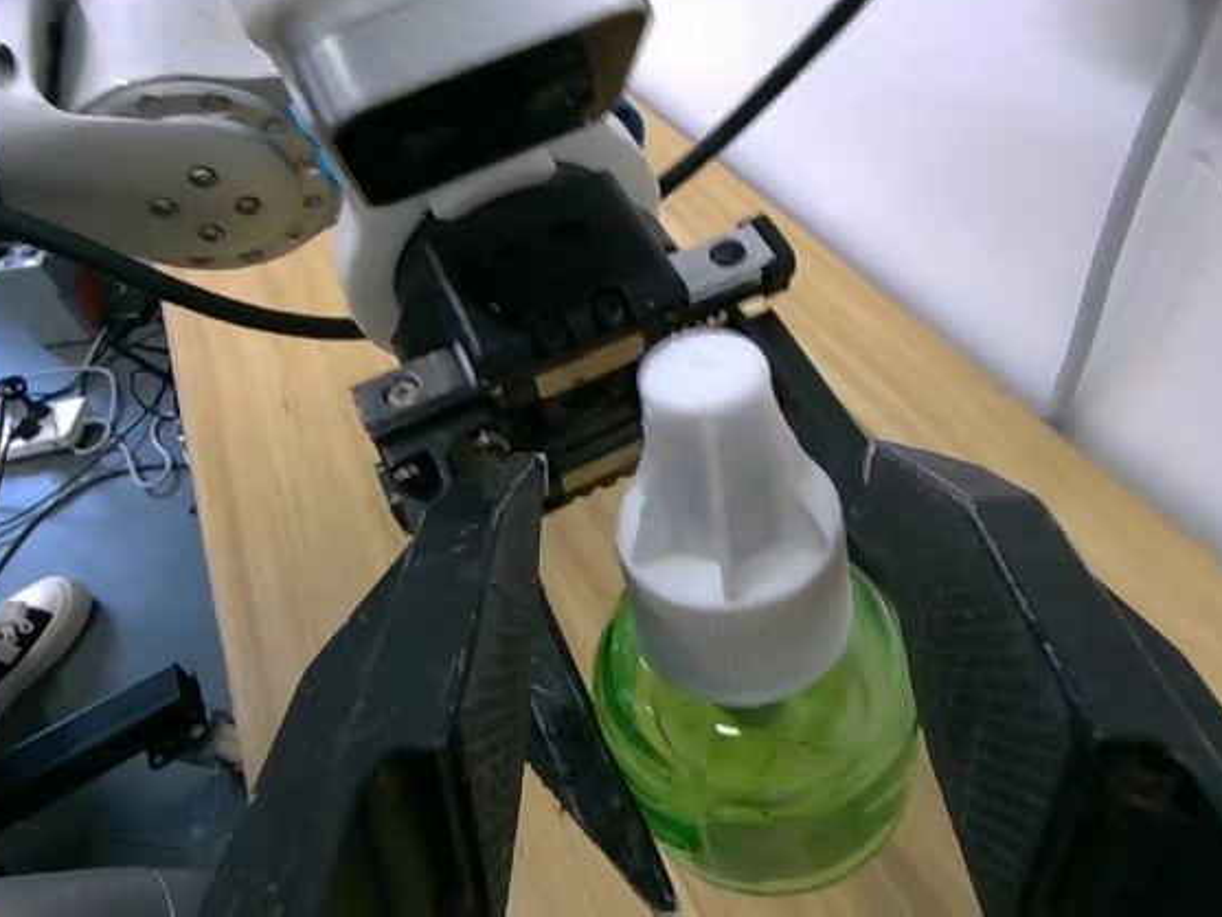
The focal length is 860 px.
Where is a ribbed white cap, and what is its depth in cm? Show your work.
Pixel: (731, 534)
Opposite edges: (619, 536), (837, 500)
Size in the image = sqrt((837 - 619)^2 + (536 - 500)^2) = 221 px
Actual size: about 2.5 cm
Depth = focal length * actual size / size in the image = 860 * 2.5 / 221 = 9.7 cm
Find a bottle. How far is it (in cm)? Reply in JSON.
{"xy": [751, 681], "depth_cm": 9.7}
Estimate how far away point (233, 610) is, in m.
0.28
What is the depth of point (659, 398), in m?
0.09
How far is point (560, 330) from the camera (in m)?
0.13
